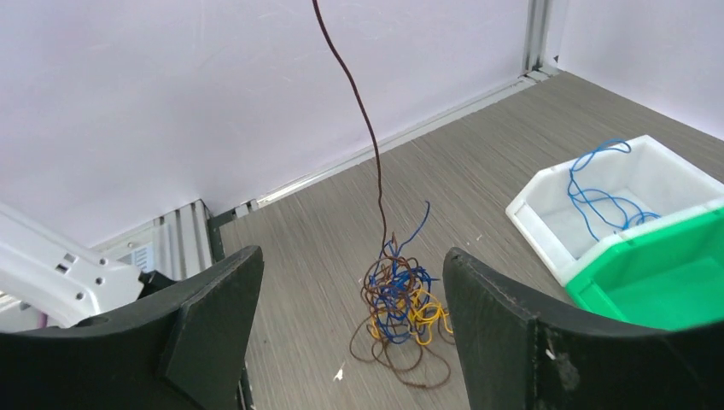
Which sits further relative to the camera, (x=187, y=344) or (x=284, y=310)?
(x=284, y=310)

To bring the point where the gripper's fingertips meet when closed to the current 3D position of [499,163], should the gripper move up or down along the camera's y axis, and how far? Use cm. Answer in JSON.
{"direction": "up", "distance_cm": 9.0}

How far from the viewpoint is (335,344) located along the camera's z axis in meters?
0.43

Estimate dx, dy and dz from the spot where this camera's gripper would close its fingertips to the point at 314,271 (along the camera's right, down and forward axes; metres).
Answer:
(-0.056, 0.067, 0.363)

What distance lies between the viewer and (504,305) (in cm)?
8.8

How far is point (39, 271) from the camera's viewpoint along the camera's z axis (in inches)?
11.34

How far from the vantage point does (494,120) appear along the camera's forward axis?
2.122ft

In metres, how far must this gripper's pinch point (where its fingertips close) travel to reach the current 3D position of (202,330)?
0.07

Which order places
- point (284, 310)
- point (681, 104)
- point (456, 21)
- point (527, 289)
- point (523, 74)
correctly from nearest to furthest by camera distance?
1. point (527, 289)
2. point (284, 310)
3. point (681, 104)
4. point (456, 21)
5. point (523, 74)

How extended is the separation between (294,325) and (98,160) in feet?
1.32

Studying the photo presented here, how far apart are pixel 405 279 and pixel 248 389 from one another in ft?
0.72

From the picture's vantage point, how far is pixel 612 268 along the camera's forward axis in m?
0.37

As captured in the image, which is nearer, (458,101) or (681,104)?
(681,104)

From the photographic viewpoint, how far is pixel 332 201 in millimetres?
599

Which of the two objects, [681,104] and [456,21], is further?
[456,21]

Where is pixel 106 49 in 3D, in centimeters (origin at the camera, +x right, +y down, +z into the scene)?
(-33.1, -21.0, 48.1)

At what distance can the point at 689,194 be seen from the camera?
1.308ft

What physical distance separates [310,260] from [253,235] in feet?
0.39

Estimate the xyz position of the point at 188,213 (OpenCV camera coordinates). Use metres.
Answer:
(-0.301, 0.008, 0.655)

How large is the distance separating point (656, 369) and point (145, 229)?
733mm

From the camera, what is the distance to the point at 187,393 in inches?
3.32

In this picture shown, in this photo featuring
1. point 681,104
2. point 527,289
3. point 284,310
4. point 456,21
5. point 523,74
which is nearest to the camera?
point 527,289

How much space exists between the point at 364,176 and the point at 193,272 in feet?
1.01

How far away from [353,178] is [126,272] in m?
0.37

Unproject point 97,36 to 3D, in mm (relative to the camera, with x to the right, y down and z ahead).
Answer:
(-334, -223, 469)

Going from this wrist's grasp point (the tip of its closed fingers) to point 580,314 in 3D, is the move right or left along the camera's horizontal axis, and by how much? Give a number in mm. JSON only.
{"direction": "right", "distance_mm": 51}

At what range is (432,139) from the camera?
0.65 m
